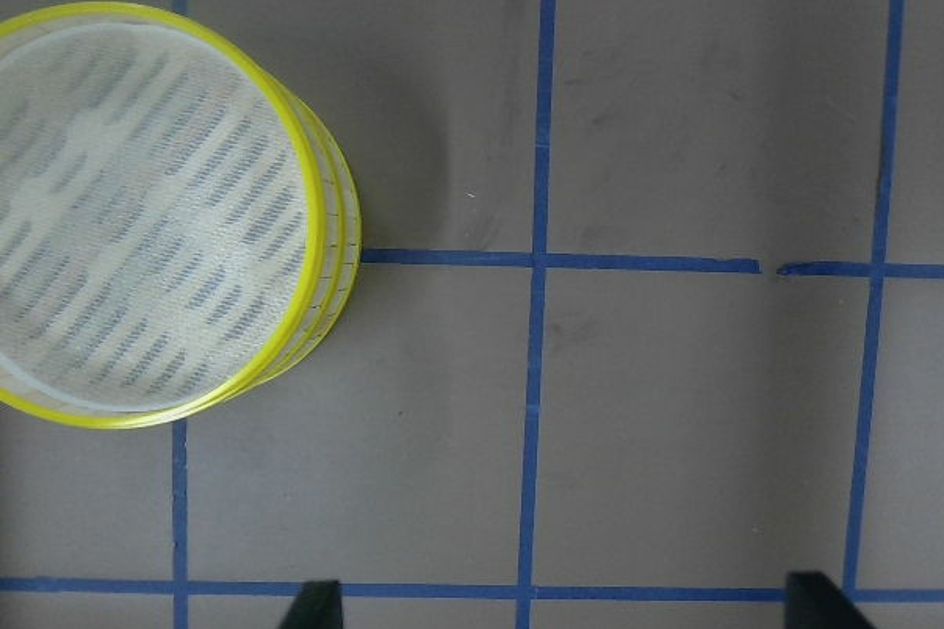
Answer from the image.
How far would the fingers have to move in a straight line to touch the steamer at (332, 244)?
(A) 7.3 in
(B) 11.2 in
B

